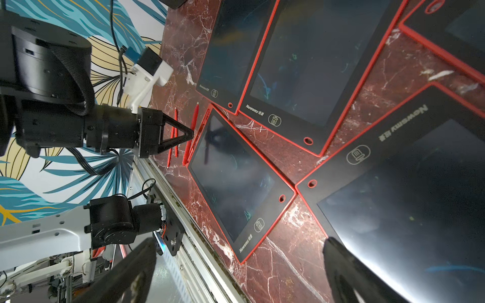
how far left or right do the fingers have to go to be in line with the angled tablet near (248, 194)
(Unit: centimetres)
Right 1.3 cm
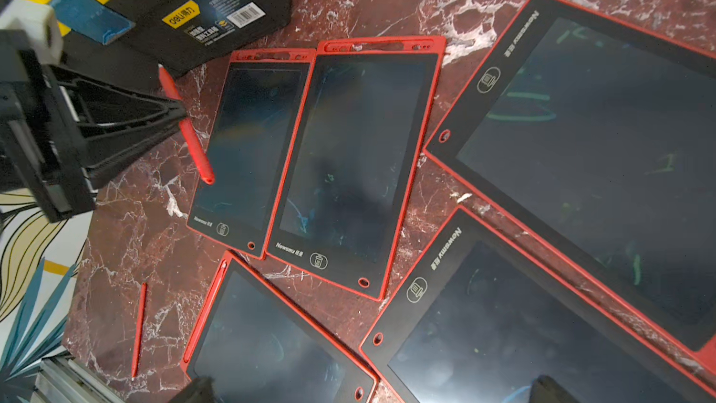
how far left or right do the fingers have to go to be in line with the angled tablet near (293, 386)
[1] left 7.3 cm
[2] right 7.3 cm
1
